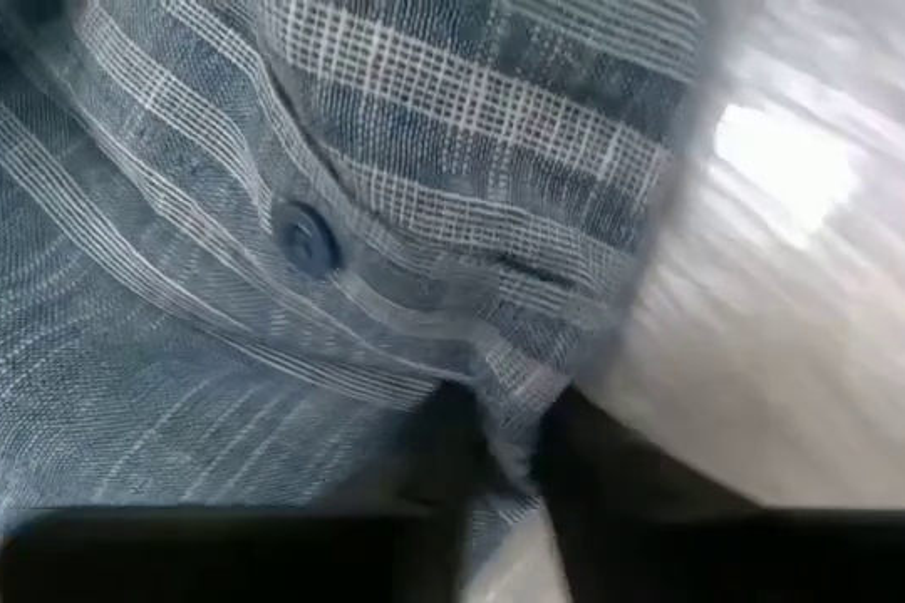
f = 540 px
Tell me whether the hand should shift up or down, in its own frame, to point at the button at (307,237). up
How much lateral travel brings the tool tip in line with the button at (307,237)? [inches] left: 1.5
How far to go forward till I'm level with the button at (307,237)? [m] 0.006
